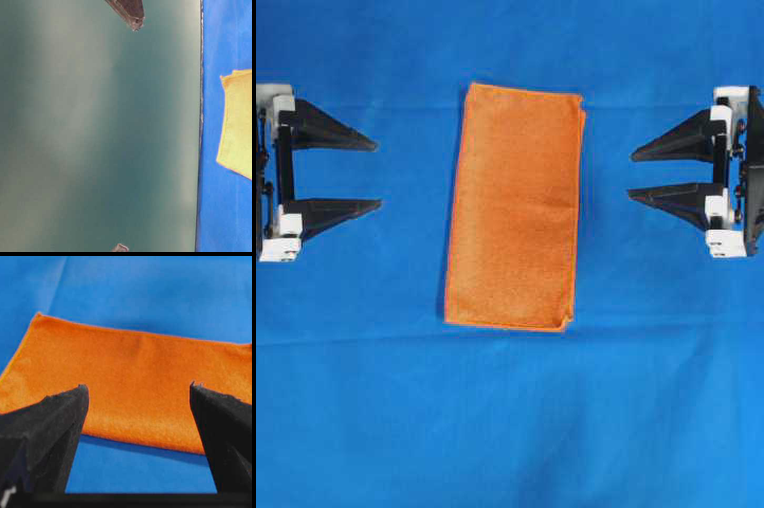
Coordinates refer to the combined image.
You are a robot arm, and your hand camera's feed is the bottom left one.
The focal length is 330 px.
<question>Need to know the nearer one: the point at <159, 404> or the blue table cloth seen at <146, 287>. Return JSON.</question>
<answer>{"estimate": "point at <159, 404>"}</answer>
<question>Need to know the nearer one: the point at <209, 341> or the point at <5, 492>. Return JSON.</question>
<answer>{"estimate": "point at <5, 492>"}</answer>
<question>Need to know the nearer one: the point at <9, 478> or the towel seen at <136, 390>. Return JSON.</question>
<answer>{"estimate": "point at <9, 478>"}</answer>
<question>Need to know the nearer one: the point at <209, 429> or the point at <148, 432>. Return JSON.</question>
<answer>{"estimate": "point at <209, 429>"}</answer>
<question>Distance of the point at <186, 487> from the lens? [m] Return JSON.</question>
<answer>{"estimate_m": 0.313}</answer>
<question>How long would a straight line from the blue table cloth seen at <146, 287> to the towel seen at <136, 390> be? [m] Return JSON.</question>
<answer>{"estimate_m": 0.187}</answer>
